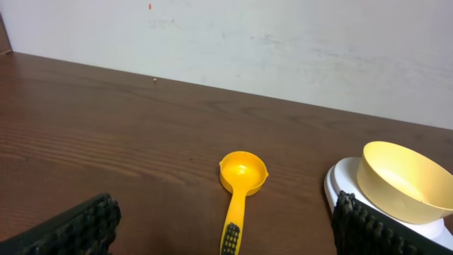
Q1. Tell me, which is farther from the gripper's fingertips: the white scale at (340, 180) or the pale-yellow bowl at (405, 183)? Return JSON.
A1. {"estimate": "pale-yellow bowl"}

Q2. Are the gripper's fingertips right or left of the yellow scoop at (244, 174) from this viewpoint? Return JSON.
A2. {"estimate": "left"}

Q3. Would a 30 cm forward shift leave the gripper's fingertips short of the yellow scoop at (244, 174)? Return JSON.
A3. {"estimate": false}

